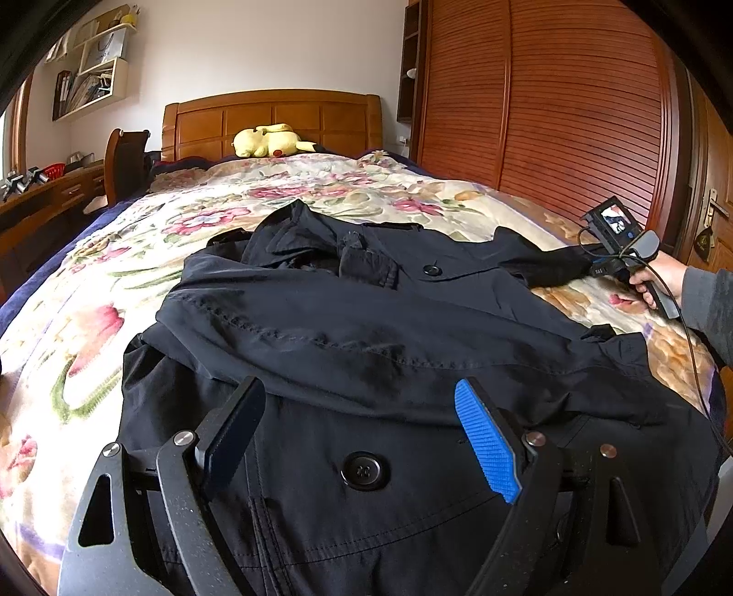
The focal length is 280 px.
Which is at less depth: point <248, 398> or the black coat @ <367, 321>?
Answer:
Point <248, 398>.
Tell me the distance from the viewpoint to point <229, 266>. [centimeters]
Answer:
About 28.0cm.
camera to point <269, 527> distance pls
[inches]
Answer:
About 3.7in.
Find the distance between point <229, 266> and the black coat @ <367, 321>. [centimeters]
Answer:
About 16.2cm.
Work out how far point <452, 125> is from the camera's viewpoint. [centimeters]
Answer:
About 110.4cm.
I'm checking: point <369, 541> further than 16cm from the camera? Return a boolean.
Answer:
False
